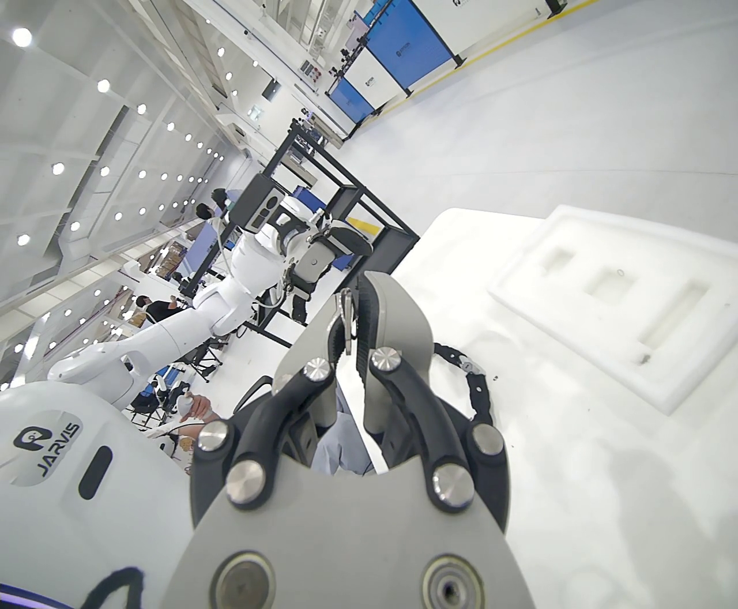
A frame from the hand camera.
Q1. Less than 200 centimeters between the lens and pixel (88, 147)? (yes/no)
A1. No.

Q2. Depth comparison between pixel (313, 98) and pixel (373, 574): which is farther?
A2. pixel (313, 98)

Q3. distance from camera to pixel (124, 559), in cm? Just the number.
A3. 26

